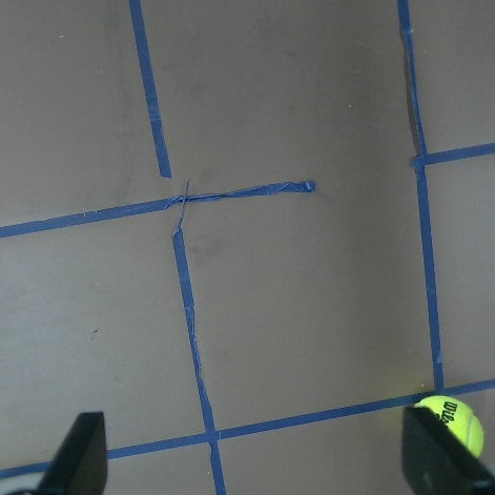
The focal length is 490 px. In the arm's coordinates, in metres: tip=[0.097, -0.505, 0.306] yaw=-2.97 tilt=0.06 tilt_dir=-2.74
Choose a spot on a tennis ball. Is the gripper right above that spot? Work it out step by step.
Tennis ball: at (451, 411)
Where the gripper would land: (211, 276)
Error right in the image ≈ 0.217 m
Error up in the image ≈ -0.128 m
Image right, in the arm's axes = (cos(yaw), sin(yaw)) = (cos(-2.97), sin(-2.97)) = (-0.985, -0.171)
Image up, in the arm's axes = (-sin(yaw), cos(yaw)) = (0.171, -0.985)
Move = error right * image right + error up * image up = 0.217 * (-0.985, -0.171) + (-0.128) * (0.171, -0.985) = (-0.236, 0.089) m
Goal = tip + move = (0.097, -0.505) + (-0.236, 0.089) = (-0.139, -0.416) m
Distance to move = sqrt((-0.236)^2 + 0.089^2) = 0.252 m
Lined up (within 0.02 m)? 0.252 >= 0.02, so no
